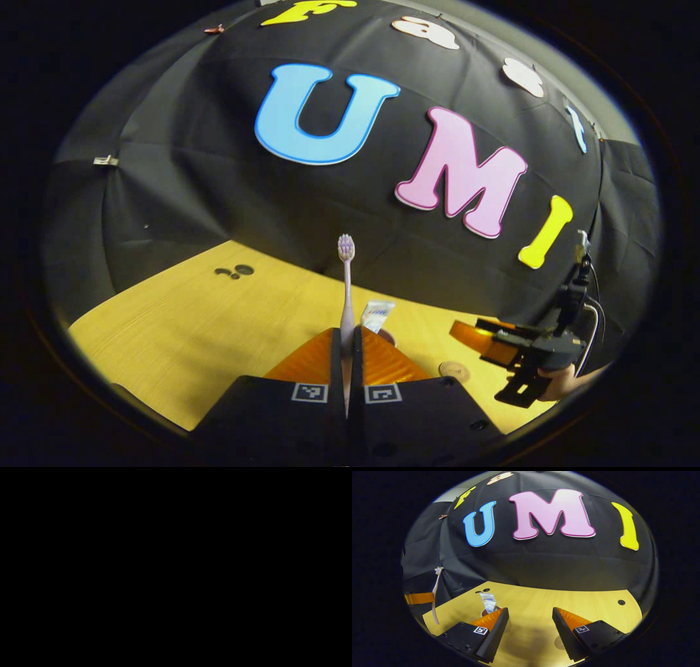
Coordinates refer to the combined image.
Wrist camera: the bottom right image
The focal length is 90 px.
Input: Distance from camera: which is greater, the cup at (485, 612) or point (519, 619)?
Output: Point (519, 619), by depth.
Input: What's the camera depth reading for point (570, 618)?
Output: That's 0.095 metres.
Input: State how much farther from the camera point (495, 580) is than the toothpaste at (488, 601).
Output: It's 0.420 metres farther away.
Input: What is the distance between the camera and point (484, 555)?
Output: Looks like 0.532 metres.
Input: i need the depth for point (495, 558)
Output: 0.514 metres from the camera.
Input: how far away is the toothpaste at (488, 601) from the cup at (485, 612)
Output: ~0.057 metres
